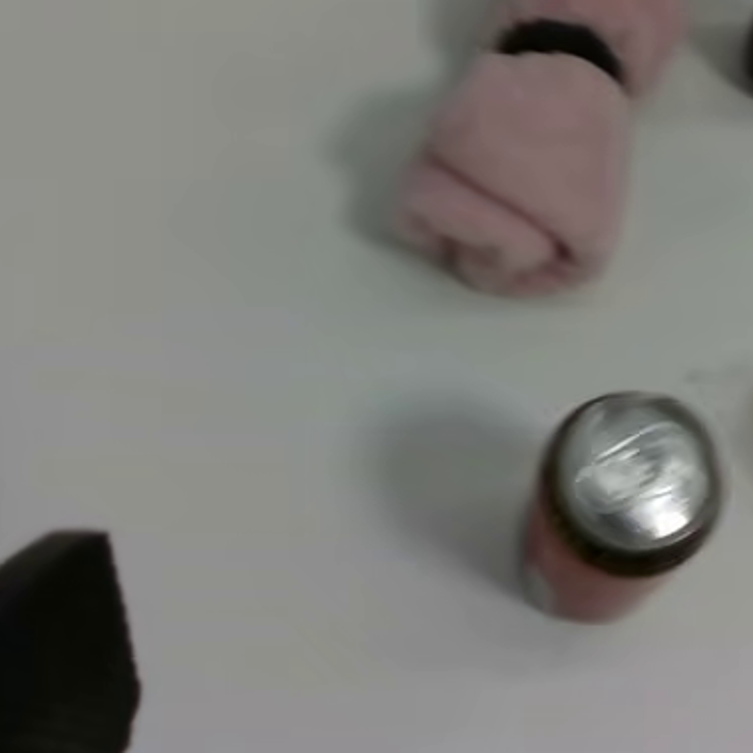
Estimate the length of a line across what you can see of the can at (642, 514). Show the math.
Actual span ≈ 5.8 cm
Opposite edges: (536, 487), (709, 532)
Span in the image = √((709 − 536)² + (532 − 487)²) = 179 px
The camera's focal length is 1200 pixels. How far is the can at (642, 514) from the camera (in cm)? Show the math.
Depth = focal length × actual span / span in the image = 1200 × 5.8 / 179 = 38.9 cm
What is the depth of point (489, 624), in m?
0.47
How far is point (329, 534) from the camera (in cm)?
47.9
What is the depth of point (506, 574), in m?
0.48
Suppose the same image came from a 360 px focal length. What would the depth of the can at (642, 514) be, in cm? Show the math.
Depth = focal length × actual span / span in the image = 360 × 5.8 / 179 = 11.7 cm
